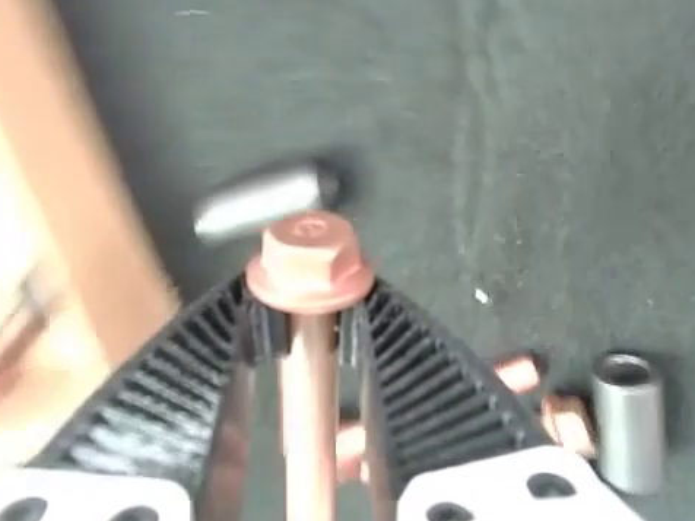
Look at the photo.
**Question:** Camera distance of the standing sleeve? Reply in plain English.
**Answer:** It's 191 millimeters away.

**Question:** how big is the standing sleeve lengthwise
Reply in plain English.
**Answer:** around 40 millimeters

